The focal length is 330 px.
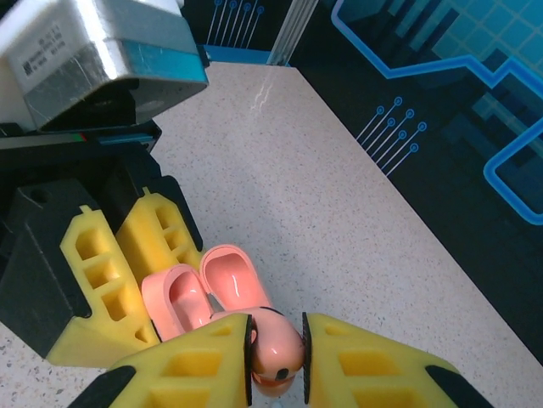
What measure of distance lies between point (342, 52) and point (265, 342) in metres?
0.79

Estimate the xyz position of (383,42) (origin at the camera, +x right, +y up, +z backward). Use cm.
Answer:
(22.8, 33.7, -67.6)

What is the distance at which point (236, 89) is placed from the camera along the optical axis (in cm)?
68.3

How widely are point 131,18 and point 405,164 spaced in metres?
0.68

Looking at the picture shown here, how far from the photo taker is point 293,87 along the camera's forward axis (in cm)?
78.9

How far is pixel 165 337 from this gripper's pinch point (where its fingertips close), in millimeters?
52

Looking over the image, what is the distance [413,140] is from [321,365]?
0.68m

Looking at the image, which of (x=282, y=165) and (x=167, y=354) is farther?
(x=282, y=165)

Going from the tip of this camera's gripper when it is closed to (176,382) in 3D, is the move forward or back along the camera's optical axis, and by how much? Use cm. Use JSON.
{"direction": "back", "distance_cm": 3.5}

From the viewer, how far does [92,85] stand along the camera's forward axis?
3.17 inches

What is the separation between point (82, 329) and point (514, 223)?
2.131ft

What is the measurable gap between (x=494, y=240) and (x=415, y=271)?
0.16m

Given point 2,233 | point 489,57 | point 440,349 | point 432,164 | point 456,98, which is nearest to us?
point 2,233

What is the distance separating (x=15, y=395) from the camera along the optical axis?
272mm

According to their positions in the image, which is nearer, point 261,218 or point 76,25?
point 76,25

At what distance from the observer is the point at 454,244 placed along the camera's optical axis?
25.09 inches

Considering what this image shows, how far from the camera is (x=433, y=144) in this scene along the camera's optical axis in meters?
0.64

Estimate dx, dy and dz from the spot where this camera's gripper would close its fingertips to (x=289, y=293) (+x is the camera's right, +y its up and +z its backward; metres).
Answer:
(0.021, -0.079, -0.347)

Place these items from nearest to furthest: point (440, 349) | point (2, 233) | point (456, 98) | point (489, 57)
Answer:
point (2, 233), point (440, 349), point (489, 57), point (456, 98)

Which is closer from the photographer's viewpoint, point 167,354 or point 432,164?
point 167,354

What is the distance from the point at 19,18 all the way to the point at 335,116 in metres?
0.75

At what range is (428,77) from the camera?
0.62 metres

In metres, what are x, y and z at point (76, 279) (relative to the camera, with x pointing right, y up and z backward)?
(-0.064, -0.023, -0.108)

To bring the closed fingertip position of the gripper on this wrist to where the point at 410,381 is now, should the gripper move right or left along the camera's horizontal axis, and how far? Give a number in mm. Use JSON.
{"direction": "right", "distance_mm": 22}

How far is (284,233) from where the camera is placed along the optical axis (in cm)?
50.0

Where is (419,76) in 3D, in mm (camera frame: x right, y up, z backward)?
(282, 250, -633)

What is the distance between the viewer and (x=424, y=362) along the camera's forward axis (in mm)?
63
